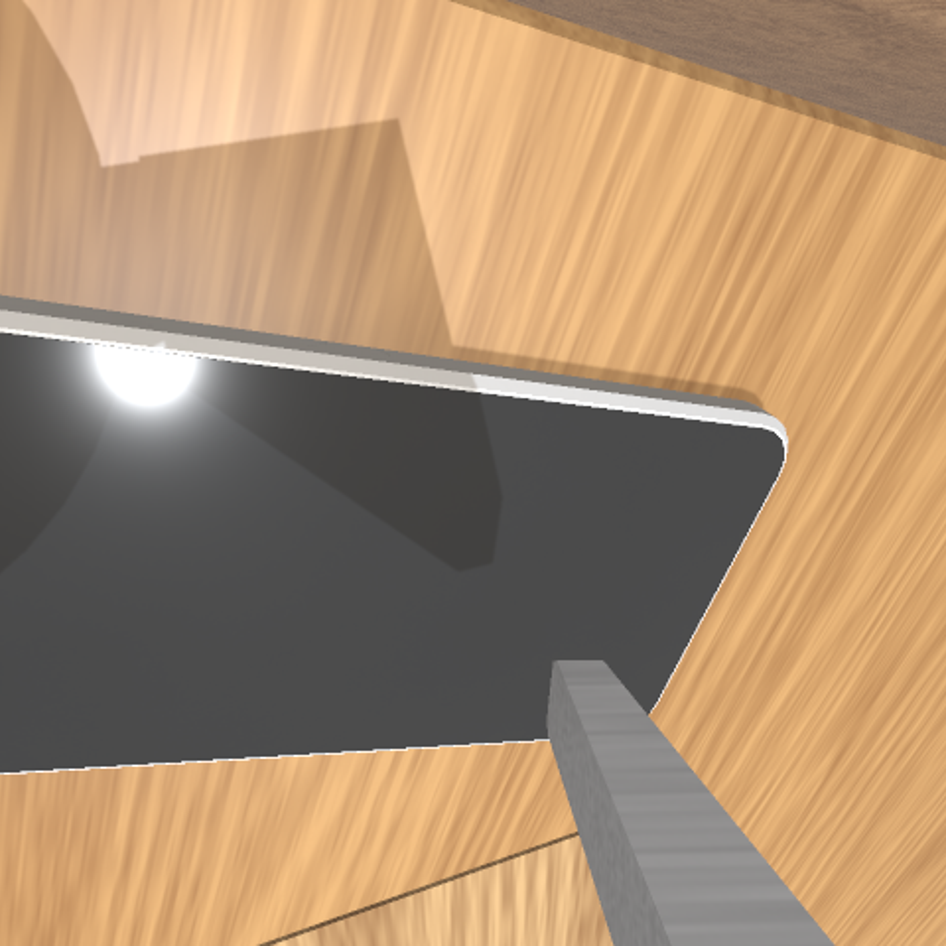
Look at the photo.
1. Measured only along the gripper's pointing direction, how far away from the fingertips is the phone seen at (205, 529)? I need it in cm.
1.3 cm in the pointing direction.
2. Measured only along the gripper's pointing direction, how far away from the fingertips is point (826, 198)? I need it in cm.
4.4 cm in the pointing direction.
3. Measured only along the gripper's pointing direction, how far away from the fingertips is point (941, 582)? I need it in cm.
7.3 cm in the pointing direction.
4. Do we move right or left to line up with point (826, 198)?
I'd say right.
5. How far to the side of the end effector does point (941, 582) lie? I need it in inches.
Something like 5.7 in to the right.
